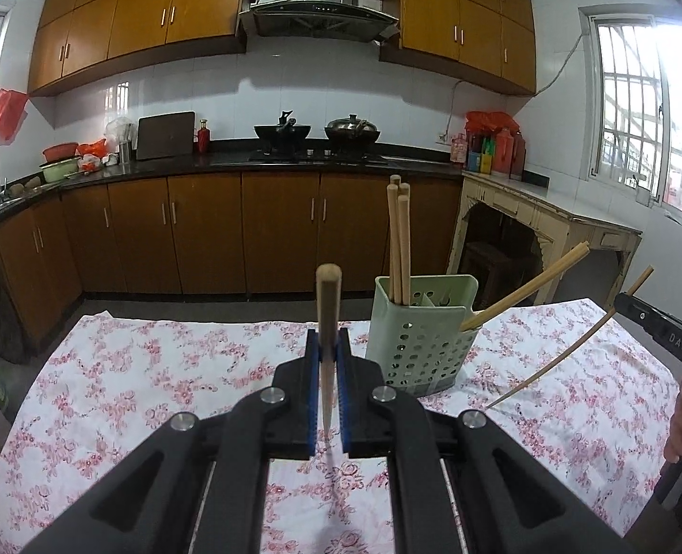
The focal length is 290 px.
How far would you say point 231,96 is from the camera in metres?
1.51

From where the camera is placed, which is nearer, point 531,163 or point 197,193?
point 197,193

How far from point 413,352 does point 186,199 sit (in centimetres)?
133.8

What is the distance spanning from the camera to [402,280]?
0.25 m

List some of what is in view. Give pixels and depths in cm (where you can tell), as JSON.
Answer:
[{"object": "floral tablecloth", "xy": [139, 375], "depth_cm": 30.9}, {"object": "pale green perforated holder", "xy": [424, 342], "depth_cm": 30.0}, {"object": "slanted chopstick", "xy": [563, 356]}, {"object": "wooden chopstick", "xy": [327, 309]}]

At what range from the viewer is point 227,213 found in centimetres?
133.2

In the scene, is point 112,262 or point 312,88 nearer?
point 112,262

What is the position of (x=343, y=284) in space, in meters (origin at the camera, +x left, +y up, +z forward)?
(-0.014, -0.042, 1.663)

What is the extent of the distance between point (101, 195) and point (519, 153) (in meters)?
2.65

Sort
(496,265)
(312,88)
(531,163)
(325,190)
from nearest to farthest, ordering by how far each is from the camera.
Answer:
(496,265), (325,190), (312,88), (531,163)

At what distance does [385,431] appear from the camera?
7.1 centimetres

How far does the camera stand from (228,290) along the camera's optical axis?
1.54 meters

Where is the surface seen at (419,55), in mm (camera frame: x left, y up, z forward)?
(-494, 1324, 1345)

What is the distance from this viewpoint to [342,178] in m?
1.37

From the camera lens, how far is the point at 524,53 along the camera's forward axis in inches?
51.23

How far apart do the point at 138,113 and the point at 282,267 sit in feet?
4.90

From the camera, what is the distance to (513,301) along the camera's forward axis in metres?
0.28

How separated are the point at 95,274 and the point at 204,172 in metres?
0.97
